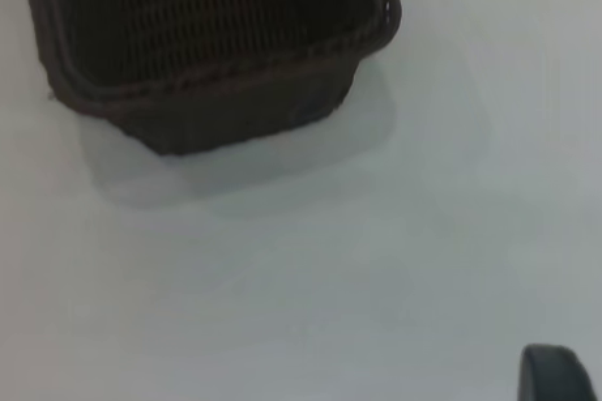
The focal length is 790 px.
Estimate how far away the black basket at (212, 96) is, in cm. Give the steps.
Physical size ≈ 19.7 cm
Opposite edges: (33, 20), (400, 20)
Size in pixels = 400 - 33 = 367 px
Distance = focal length * physical size / size in pixels = 790 * 19.7 / 367 = 42.4 cm
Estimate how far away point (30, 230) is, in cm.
48.1
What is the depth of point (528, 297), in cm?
48.5
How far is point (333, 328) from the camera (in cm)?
46.5
